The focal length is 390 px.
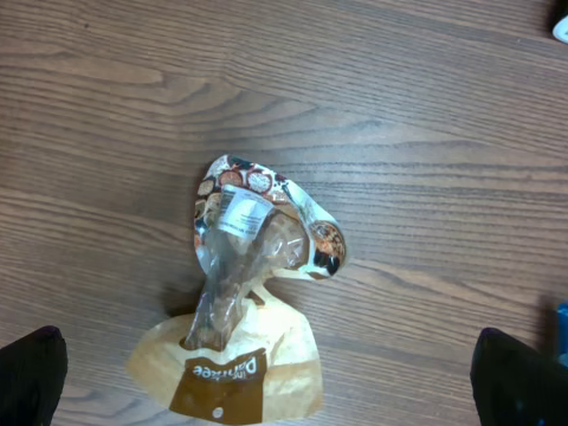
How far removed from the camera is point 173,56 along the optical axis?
0.31 metres

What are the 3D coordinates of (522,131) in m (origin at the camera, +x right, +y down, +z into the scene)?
(0.204, -0.070, 0.340)

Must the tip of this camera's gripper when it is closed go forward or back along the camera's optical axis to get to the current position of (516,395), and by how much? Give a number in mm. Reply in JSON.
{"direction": "back", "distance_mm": 19}

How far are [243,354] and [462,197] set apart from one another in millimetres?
227

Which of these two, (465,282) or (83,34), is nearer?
(83,34)

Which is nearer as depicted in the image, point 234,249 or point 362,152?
point 234,249

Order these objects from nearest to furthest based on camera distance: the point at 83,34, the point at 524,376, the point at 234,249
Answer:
1. the point at 524,376
2. the point at 234,249
3. the point at 83,34

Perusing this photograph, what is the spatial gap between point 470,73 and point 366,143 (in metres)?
0.11

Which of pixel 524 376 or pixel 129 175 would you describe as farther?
pixel 129 175

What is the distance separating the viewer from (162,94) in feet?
1.04

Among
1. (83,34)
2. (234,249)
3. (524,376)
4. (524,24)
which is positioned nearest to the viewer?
(524,376)

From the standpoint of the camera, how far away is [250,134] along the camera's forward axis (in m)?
0.32

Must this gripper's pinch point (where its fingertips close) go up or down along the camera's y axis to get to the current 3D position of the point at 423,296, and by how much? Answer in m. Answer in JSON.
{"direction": "down", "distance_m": 0.040}

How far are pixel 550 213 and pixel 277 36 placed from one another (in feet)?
0.93

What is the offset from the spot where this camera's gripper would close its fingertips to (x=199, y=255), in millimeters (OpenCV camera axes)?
(-63, 0, 212)

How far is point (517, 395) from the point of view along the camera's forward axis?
76mm

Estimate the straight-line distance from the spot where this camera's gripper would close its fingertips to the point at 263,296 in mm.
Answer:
207

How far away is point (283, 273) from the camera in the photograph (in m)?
0.30

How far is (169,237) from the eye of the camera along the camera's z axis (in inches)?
12.83

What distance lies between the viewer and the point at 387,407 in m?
0.35

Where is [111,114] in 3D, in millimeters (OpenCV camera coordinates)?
(-145, -83, 314)

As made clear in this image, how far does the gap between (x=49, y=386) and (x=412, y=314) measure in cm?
31.4

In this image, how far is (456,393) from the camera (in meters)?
0.35

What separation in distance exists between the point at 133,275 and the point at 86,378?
0.10 meters

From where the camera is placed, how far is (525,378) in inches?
2.86

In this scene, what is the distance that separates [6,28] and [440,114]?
0.37 metres

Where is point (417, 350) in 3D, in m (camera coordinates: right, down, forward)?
(0.119, 0.124, 0.349)
